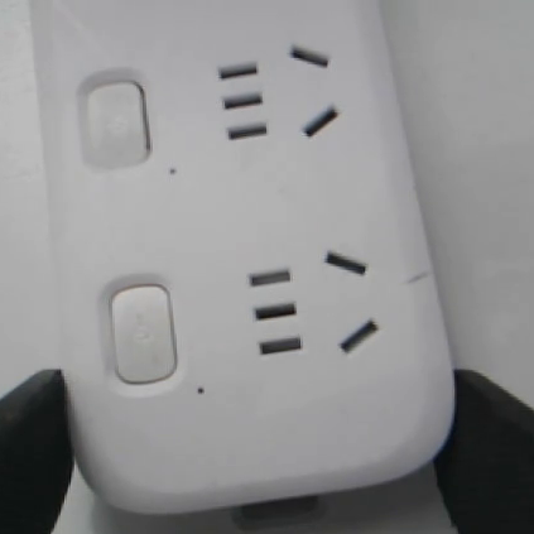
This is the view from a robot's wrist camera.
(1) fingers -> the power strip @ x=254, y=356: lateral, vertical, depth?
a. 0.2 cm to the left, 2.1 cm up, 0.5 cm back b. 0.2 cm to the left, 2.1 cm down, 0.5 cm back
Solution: a
